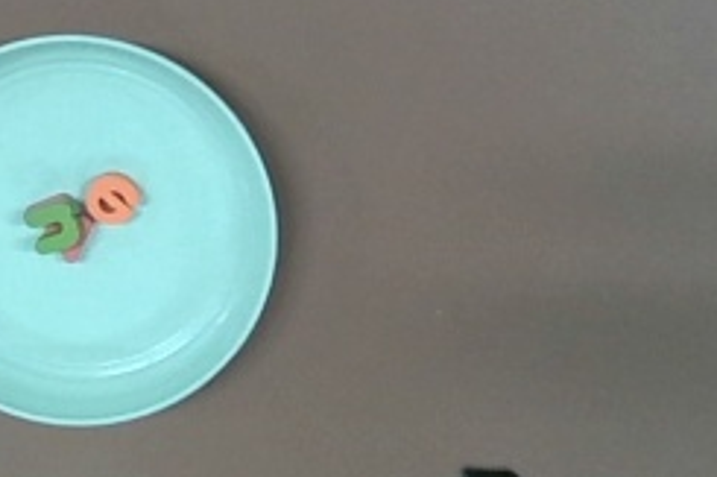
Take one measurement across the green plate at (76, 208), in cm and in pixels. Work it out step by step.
Actual span: about 19.9 cm
Endpoints: (76, 36), (76, 425)
Apparent span = 425 - 36 = 389 px
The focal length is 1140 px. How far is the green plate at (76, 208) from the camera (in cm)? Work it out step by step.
Depth = focal length * actual span / apparent span = 1140 * 19.9 / 389 = 58.3 cm
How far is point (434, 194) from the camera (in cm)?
56.7
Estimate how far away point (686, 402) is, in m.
0.581
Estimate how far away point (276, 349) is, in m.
0.586
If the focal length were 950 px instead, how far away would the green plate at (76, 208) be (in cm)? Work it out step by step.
Depth = focal length * actual span / apparent span = 950 * 19.9 / 389 = 48.6 cm
